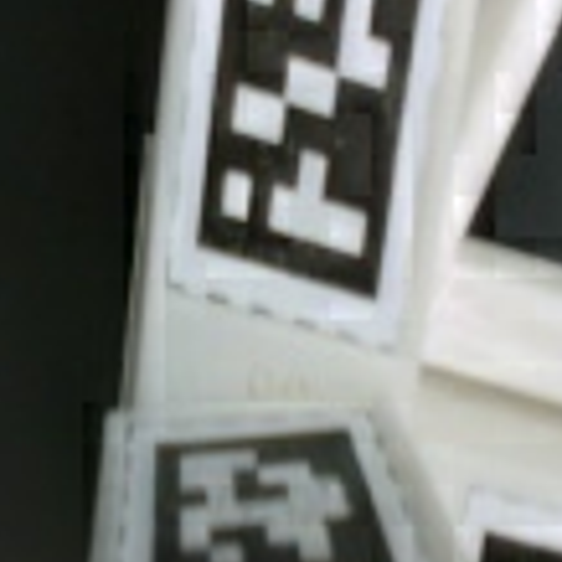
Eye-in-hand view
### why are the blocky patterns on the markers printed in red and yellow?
they aren't red and yellow, the patterns are black and white.

### Give me the direct distance from the surface at [518, 332] to the surface at [110, 311].
Approximately 10.0 cm

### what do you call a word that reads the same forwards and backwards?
it's called a palindrome, like "level".

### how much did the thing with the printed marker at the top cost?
i can't tell its price from a photo.

### camera-to-surface at [110, 311] minus camera-to-surface at [342, 296]?
Approximately 7.7 cm

### What's the 3D distance the tagged white slab located at [327, 95] to the surface at [90, 456]?
Approximately 10.3 cm

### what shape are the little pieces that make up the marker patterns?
mostly small squares

### How far does the surface at [518, 332] lie from the point of view of this shot?
Approximately 10.8 cm

